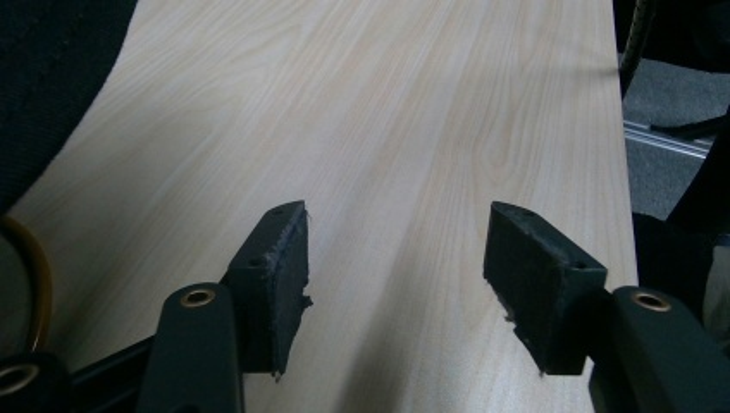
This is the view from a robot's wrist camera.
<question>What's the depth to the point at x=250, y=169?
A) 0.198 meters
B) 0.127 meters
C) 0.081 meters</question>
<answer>A)</answer>
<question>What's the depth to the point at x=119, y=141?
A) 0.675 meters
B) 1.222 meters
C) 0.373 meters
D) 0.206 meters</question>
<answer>D)</answer>
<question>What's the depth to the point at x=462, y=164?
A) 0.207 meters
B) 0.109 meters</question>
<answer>A)</answer>
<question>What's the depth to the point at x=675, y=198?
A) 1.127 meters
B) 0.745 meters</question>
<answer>A)</answer>
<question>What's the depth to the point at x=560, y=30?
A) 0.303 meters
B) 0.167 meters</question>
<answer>A)</answer>
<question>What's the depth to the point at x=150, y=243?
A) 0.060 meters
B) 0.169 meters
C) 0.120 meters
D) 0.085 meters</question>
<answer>B)</answer>
